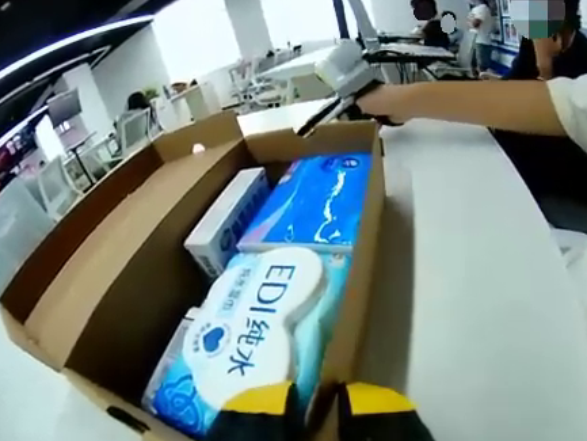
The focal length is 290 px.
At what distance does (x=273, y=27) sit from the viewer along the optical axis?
3.688 m

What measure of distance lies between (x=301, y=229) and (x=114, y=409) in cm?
16.7

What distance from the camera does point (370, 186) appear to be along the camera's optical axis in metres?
0.207

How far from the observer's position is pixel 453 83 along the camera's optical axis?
1.084 feet

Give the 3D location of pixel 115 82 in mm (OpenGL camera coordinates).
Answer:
(-3471, 2827, -4324)

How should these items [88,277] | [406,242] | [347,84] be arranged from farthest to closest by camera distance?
[347,84]
[406,242]
[88,277]

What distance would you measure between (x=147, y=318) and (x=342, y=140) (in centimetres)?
24.2

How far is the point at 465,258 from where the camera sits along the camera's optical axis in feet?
0.718

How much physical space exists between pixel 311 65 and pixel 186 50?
10.689ft

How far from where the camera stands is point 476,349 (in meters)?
0.153

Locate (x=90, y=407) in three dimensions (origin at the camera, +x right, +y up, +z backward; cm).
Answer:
(-21.2, -17.5, -18.5)

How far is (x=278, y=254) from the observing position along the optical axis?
186mm

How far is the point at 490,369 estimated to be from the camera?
138 millimetres

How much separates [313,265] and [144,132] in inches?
120.44

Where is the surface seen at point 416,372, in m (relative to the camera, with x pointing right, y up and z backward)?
(0.082, -0.099, -0.156)

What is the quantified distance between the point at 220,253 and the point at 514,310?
240 mm

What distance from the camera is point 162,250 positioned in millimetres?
207

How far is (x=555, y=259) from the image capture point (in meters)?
0.182

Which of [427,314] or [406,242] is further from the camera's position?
[406,242]

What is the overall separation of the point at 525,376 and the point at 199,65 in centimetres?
518.1

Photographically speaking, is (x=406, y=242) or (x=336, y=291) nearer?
(x=336, y=291)

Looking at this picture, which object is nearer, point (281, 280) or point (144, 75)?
point (281, 280)

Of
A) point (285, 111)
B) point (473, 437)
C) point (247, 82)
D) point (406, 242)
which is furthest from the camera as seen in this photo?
point (247, 82)
